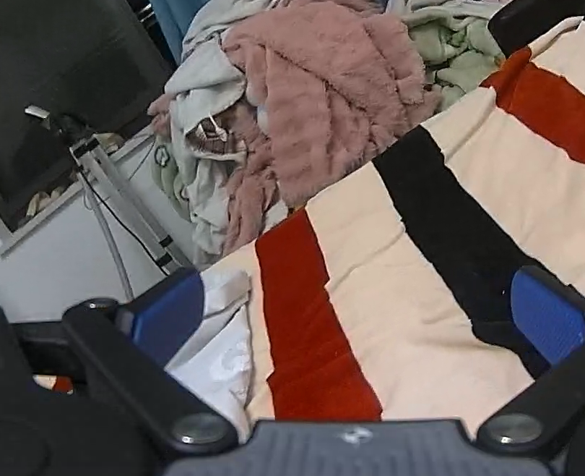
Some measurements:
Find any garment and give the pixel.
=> (221, 335)
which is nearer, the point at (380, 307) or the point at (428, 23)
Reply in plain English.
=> The point at (380, 307).
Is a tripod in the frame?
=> Yes.
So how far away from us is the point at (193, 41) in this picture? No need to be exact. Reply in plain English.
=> Maybe 5 ft.
